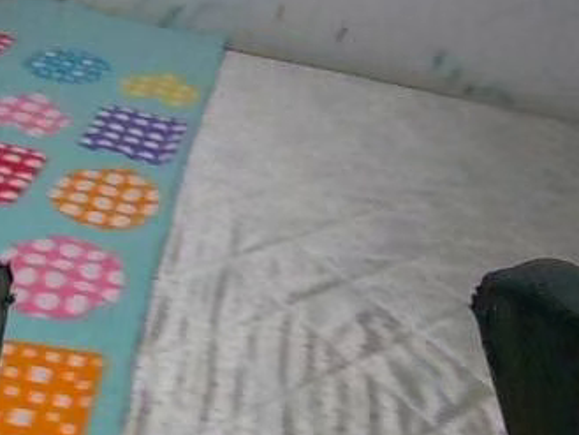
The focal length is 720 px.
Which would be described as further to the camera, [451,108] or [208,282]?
[451,108]

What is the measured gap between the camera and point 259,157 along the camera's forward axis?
3.279 feet

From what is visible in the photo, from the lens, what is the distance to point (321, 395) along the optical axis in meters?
0.640

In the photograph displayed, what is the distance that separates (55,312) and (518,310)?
59.6cm

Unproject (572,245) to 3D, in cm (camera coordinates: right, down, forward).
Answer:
(36.0, 3.9, 99.0)

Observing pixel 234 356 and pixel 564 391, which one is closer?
pixel 564 391

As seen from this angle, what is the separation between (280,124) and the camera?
3.624 ft

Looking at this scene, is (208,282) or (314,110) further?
(314,110)

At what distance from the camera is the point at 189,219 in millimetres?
829

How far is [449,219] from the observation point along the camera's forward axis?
3.196ft

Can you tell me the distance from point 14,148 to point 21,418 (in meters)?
0.429

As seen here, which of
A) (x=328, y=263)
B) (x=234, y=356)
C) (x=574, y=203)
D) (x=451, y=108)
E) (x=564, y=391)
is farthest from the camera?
(x=451, y=108)

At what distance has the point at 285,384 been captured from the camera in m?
0.639

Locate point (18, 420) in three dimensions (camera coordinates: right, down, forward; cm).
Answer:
(-20.9, 15.7, 52.7)

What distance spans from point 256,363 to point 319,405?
0.069 metres

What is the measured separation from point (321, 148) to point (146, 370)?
0.537 metres

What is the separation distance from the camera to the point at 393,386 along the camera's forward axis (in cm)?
67.4

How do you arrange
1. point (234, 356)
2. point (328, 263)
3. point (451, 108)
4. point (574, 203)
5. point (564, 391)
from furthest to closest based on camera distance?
point (451, 108), point (574, 203), point (328, 263), point (234, 356), point (564, 391)

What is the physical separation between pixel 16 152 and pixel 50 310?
293 millimetres

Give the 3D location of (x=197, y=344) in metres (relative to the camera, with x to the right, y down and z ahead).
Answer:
(-0.085, 0.117, 0.655)

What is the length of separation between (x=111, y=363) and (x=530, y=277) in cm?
54.6

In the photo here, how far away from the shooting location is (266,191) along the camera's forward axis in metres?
0.923

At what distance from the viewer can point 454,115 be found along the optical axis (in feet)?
4.276
